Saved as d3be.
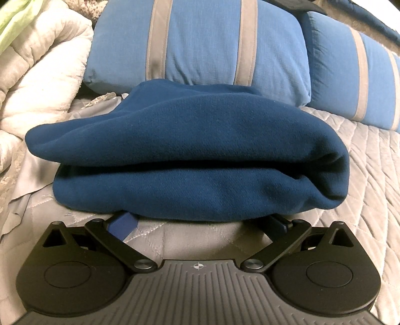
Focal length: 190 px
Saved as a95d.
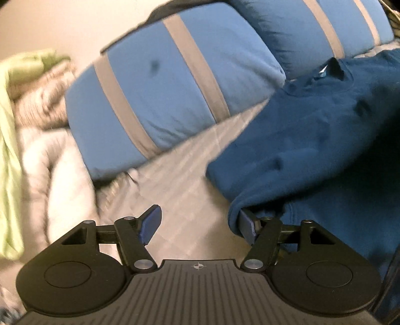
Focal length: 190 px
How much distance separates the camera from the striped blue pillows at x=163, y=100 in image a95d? 40.2 centimeters
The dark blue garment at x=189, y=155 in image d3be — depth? 10.1 centimeters
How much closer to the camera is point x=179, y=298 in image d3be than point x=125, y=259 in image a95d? 2.0 centimeters
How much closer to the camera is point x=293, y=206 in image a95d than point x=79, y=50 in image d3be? 13.2 centimeters
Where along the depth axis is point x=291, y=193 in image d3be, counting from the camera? 10.2 centimeters
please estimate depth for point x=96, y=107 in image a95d 40.6 centimeters
